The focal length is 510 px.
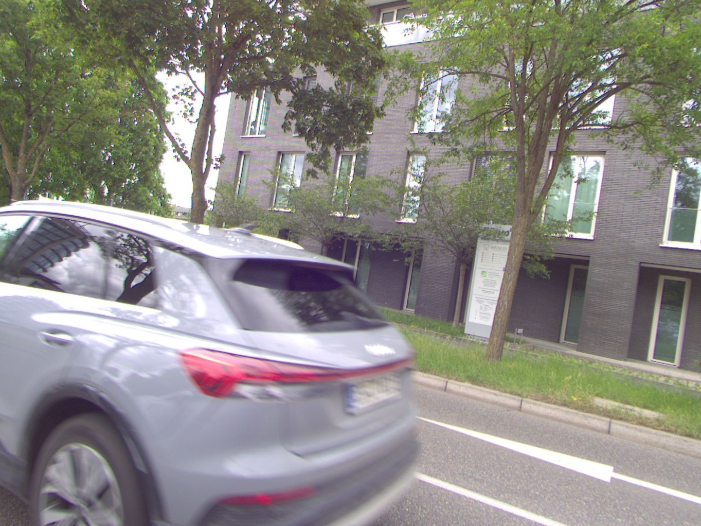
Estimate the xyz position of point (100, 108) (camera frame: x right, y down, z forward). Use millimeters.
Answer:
(-8492, -5016, 16903)

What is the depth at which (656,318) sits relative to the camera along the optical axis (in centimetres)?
1648

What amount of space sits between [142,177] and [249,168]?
57.8 feet

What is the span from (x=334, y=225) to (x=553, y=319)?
8348mm

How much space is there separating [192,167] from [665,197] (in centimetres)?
1342

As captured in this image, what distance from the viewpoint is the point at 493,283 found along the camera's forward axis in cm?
1362

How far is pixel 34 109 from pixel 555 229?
16980 millimetres

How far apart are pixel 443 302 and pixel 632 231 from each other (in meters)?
6.42

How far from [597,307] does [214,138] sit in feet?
40.5

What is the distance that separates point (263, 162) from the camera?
24642 mm

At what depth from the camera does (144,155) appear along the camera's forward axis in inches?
1326

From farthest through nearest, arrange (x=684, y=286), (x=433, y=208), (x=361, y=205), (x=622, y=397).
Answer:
(x=684, y=286), (x=361, y=205), (x=433, y=208), (x=622, y=397)

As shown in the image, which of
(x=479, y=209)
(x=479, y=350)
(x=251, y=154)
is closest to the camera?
(x=479, y=350)

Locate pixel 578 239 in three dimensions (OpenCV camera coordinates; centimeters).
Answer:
(724, -72, 1636)

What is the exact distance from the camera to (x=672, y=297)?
1629 centimetres

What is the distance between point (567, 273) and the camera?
17.8m

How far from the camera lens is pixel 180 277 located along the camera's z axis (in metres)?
2.11

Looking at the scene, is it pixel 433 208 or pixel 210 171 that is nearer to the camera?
pixel 210 171

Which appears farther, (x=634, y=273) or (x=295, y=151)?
(x=295, y=151)

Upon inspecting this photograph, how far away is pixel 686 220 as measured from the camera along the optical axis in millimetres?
15072

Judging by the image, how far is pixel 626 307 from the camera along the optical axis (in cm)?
1547

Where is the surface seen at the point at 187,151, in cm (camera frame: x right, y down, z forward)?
(-395, -260, 1216)

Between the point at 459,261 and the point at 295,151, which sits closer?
the point at 459,261
